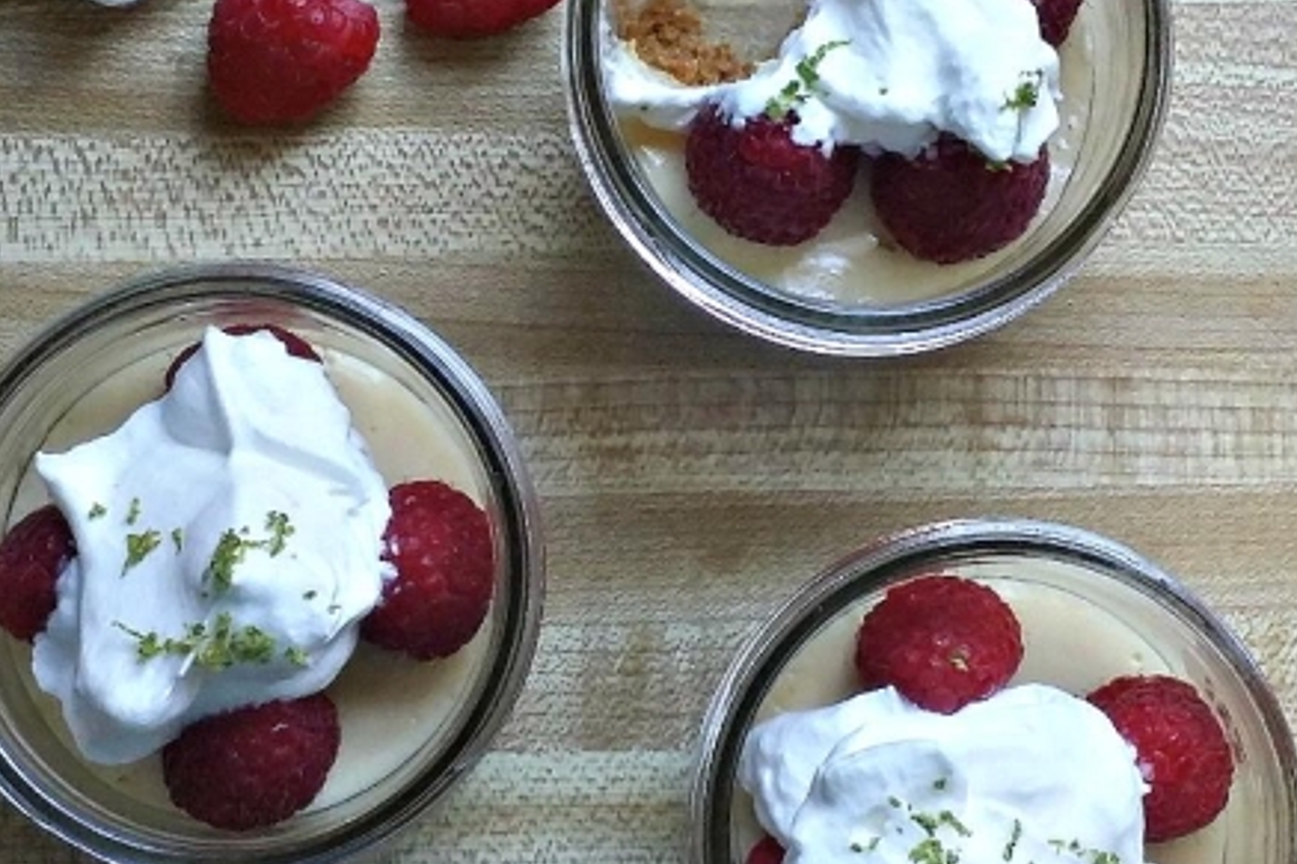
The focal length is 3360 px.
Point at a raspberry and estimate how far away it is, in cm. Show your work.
Location: (253, 761)
Endpoints: (170, 794), (336, 731)
Span in the image = √((336 - 170)² + (794 - 731)²) = 178 px
Physical span ≈ 2.3 cm
Depth = focal length · physical span / span in the image = 3360 · 2.3 / 178 = 43.4 cm
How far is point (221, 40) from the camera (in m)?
0.470
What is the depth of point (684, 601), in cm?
47.6
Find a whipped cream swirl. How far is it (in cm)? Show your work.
Location: (885, 66)
Endpoints: (606, 84), (1052, 54)
Span in the image = √((1052 - 606)² + (84 - 54)²) = 447 px
Physical span ≈ 5.9 cm
Depth = focal length · physical span / span in the image = 3360 · 5.9 / 447 = 44.3 cm
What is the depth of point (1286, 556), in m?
0.478
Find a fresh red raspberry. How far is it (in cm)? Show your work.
Location: (764, 176)
Endpoints: (687, 149), (844, 203)
Span in the image = √((844 - 687)² + (203 - 149)²) = 166 px
Physical span ≈ 2.2 cm
Depth = focal length · physical span / span in the image = 3360 · 2.2 / 166 = 44.5 cm
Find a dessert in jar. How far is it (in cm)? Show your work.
Location: (232, 574)
Endpoints: (7, 800), (458, 354)
Span in the image = √((458 - 7)² + (800 - 354)²) = 634 px
Physical span ≈ 8.4 cm
Depth = focal length · physical span / span in the image = 3360 · 8.4 / 634 = 44.5 cm
